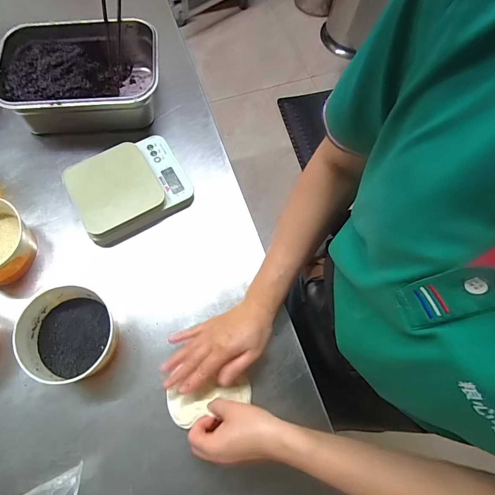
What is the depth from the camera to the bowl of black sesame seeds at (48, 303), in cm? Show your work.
Edge pixels: (12, 335), (118, 335)
Real size across the view ≈ 15.1 cm
Size in pixels = 118 - 12 = 106 px
Focal length ≈ 340 px
Depth = focal length × real size / size in pixels = 340 × 15.1 / 106 = 48.4 cm
